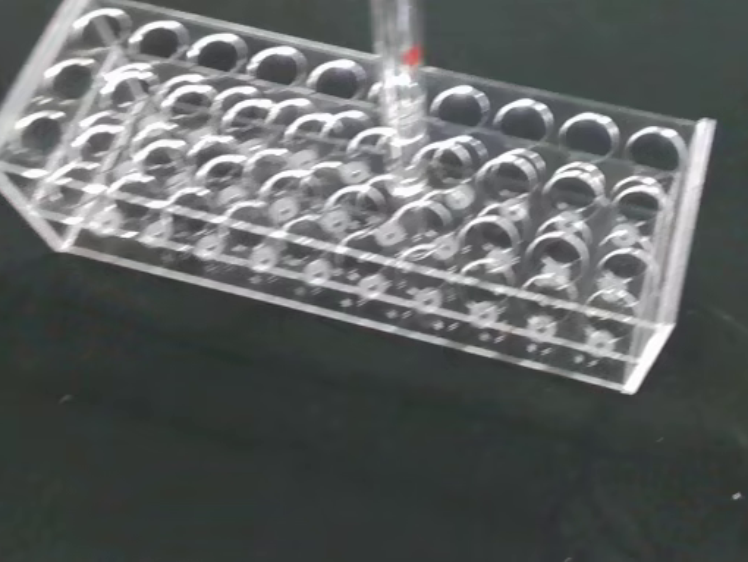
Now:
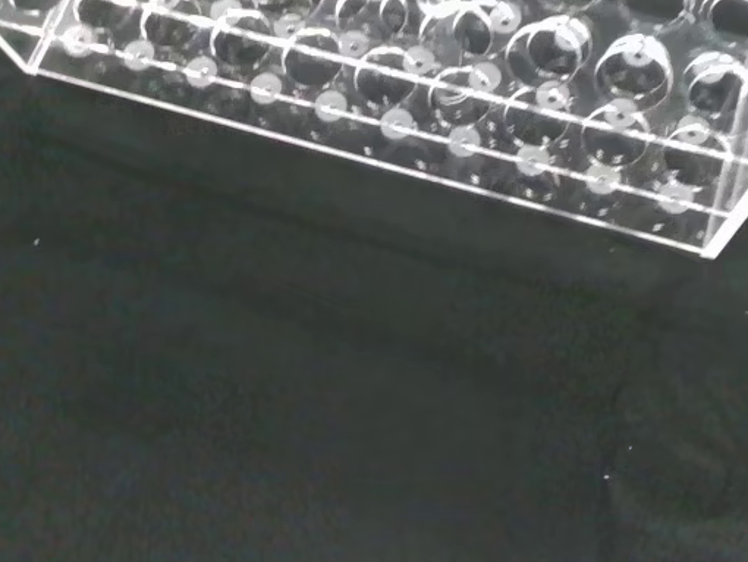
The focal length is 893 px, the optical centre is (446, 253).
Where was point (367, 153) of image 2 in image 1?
[346, 308]
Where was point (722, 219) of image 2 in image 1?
[634, 364]
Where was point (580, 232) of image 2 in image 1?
[523, 374]
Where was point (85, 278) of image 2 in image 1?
[108, 425]
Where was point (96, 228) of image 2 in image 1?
[117, 382]
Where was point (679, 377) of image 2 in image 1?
[607, 496]
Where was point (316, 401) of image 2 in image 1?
[305, 526]
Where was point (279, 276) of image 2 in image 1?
[273, 419]
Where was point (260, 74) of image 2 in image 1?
[258, 250]
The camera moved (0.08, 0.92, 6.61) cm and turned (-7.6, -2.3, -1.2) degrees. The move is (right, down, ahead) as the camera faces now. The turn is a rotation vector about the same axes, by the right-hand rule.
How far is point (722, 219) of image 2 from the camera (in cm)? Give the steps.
In image 1: (634, 364)
Lens distortion: small
Without the rotation = (634, 364) rotated by (7.6, 2.3, 1.2) degrees = (669, 250)
Parallax in x = 669 − 722 = -53 px
Pixels from centre = 669 − 446 = 223 px
Depth = (focal length × move right − pixels from centre × move ahead) ÷ parallax = (893 × 0.08 − 223 × 6.61) ÷ (-53) = (71.44 − 1474.03) ÷ (-53) = -1402.59 ÷ (-53) = 26.5 cm
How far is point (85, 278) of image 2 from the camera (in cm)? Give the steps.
In image 1: (108, 425)
Lens distortion: small
Without the rotation = (108, 425) rotated by (7.6, 2.3, 1.2) degrees = (151, 296)
Parallax in x = 151 − 85 = 66 px
Pixels from centre = 151 − 446 = -295 px
Depth = (focal length × move right − pixels from centre × move ahead) ÷ parallax = (893 × 0.08 − (-295) × 6.61) ÷ 66 = (71.44 − (-1949.95)) ÷ 66 = 2021.39 ÷ 66 = 30.6 cm
